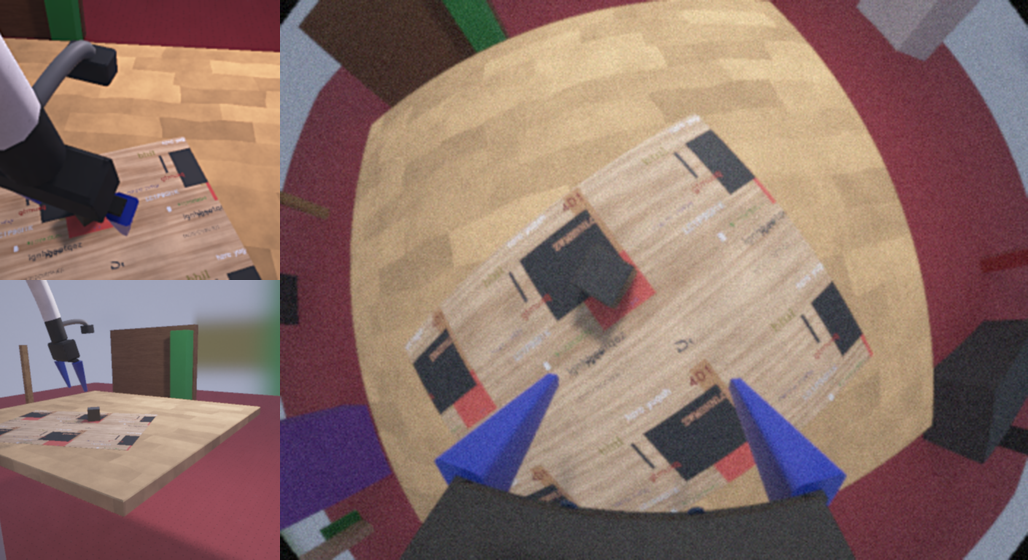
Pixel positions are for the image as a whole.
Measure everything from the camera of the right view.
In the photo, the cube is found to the left of the gripper.
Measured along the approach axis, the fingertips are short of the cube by 9.0 cm.
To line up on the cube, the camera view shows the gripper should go up.
